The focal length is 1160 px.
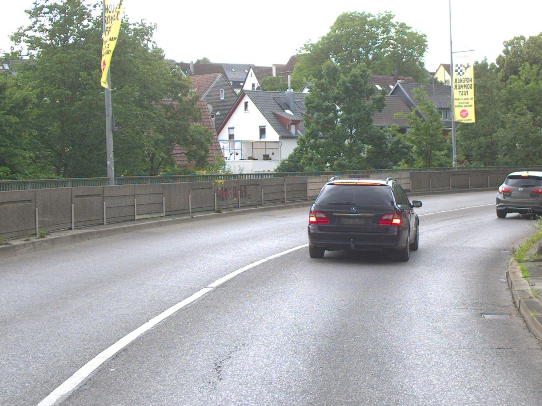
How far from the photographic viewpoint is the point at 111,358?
31.7 ft

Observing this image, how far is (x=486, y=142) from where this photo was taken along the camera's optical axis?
75.4 metres

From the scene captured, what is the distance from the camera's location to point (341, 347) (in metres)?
10.5

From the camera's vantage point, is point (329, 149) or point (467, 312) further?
point (329, 149)

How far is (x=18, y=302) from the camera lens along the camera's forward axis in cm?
1354

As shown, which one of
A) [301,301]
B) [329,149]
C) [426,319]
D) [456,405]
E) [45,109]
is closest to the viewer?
[456,405]

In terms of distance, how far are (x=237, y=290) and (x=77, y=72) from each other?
2473cm

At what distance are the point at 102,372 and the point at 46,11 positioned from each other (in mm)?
32645

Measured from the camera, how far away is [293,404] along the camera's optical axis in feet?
25.8

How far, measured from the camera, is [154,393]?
817cm

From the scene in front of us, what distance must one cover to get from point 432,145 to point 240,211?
38065 mm

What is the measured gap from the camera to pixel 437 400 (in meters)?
8.12

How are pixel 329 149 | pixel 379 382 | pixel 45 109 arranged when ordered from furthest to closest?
pixel 329 149, pixel 45 109, pixel 379 382

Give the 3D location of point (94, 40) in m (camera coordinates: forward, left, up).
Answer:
(41.94, 6.37, 5.84)

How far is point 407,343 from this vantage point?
1085 cm

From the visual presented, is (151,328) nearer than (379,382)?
No

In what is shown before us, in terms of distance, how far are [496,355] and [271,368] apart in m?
2.15

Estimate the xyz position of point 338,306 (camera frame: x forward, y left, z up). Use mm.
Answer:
(14092, -822, -1242)

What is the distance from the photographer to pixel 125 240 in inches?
960

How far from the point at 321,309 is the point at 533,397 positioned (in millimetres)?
5510

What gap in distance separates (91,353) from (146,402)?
211 centimetres

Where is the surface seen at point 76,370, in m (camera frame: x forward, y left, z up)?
(9.14, 1.53, -1.32)

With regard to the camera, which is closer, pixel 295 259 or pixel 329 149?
pixel 295 259
